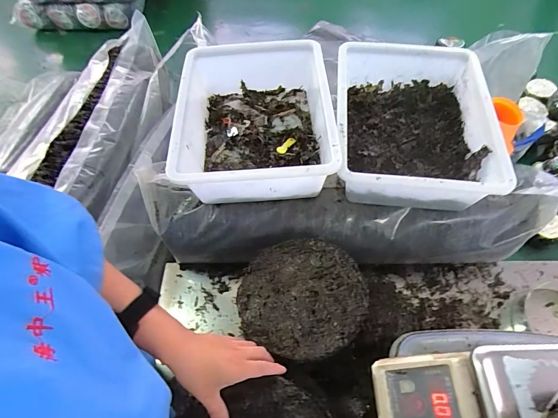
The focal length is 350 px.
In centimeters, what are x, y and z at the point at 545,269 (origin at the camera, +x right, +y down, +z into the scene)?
(57.3, 13.0, 73.3)

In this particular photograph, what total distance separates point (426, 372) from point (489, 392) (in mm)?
69

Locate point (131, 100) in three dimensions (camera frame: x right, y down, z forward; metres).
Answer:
(-0.335, -0.248, 0.796)

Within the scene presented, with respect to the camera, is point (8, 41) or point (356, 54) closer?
point (356, 54)

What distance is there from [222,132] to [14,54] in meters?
2.238

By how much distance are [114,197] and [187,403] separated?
0.357 meters

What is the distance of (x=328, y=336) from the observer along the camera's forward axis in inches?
20.75

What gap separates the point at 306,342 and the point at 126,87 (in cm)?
69.6

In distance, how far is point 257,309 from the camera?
0.539 metres

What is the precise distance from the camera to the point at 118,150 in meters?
0.752

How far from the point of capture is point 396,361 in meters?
0.457

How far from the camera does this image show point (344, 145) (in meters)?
0.572

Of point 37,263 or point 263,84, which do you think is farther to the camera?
point 263,84

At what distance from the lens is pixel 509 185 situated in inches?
20.91

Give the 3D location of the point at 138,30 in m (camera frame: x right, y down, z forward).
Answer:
(-0.355, -0.454, 0.889)

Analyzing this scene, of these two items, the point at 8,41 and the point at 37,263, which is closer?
the point at 37,263

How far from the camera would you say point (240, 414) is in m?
0.447

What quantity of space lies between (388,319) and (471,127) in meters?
0.400

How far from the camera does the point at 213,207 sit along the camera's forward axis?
64.8 cm

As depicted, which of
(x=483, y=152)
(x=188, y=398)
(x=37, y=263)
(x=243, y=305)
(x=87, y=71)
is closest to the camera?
(x=37, y=263)

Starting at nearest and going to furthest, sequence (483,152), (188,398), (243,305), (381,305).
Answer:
1. (188,398)
2. (243,305)
3. (483,152)
4. (381,305)

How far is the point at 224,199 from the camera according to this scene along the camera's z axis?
24.23 inches

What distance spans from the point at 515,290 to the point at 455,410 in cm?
42.9
